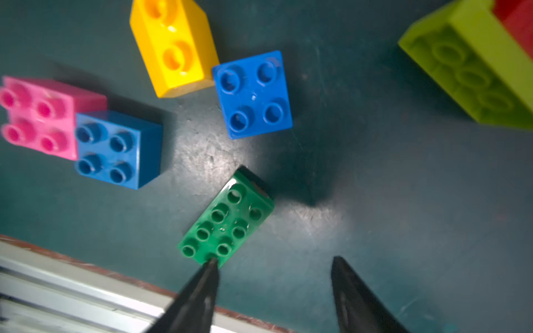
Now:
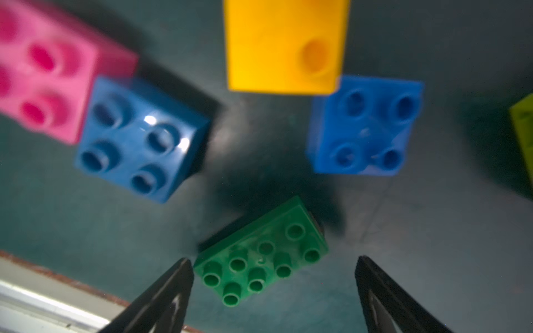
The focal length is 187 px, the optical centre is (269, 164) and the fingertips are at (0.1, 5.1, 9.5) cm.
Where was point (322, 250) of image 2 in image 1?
[267, 208]
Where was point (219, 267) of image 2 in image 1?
[195, 240]
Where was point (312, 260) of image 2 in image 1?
[257, 218]
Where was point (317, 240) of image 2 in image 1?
[256, 200]
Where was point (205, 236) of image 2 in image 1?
[187, 216]
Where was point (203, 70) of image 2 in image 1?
[148, 92]
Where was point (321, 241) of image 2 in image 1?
[261, 201]
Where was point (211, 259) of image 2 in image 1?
[187, 234]
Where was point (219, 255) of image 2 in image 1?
[191, 230]
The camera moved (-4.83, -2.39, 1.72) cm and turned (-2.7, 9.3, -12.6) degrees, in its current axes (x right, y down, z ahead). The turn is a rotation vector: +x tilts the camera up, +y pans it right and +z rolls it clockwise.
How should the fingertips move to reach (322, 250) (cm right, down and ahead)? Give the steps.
In image 1: (267, 208)
Lens distortion: small
With the camera's turn undone = (267, 208) rotated by (2.7, -9.3, 12.6) degrees = (228, 195)
Shift in x = 228 − 322 = -94 px
Pixels from centre = 228 − 269 = -41 px
Depth = (focal length × move right − pixels from centre × move ahead) / shift = (187 × (-4.83) − (-41) × 1.72) / (-94) = (-903.21 − (-70.52)) / (-94) = -832.69 / (-94) = 8.9 cm
Right of the camera ≈ 2.5 cm
Down from the camera ≈ 3.8 cm
From the fingertips = (right, down, depth) − fingertips = (2.5, 3.8, 8.9) − (0.1, 5.1, 9.5) = (2.4, -1.3, -0.6) cm
Between the fingers? maybe
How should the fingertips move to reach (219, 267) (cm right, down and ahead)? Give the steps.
In image 1: (195, 240)
Lens distortion: small
With the camera's turn undone = (195, 240) rotated by (2.7, -9.3, 12.6) degrees = (143, 214)
Shift in x = 143 − 219 = -76 px
Pixels from centre = 143 − 269 = -126 px
Depth = (focal length × move right − pixels from centre × move ahead) / shift = (187 × (-4.83) − (-126) × 1.72) / (-76) = (-903.21 − (-216.72)) / (-76) = -686.49 / (-76) = 9.0 cm
Right of the camera ≈ -2.4 cm
Down from the camera ≈ 4.7 cm
From the fingertips = (right, down, depth) − fingertips = (-2.4, 4.7, 9.0) − (0.1, 5.1, 9.5) = (-2.5, -0.4, -0.5) cm
Between the fingers? maybe
